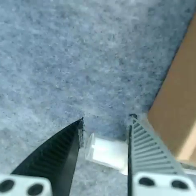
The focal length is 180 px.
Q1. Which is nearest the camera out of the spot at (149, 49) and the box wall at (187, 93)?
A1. the box wall at (187, 93)

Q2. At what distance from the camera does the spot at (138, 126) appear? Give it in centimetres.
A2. 11.7 cm

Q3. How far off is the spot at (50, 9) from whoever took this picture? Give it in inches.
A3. 3.8 in

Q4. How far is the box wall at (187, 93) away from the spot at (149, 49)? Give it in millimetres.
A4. 35 mm

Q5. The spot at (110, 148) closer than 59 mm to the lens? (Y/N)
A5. N

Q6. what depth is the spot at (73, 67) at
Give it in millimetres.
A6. 109 mm

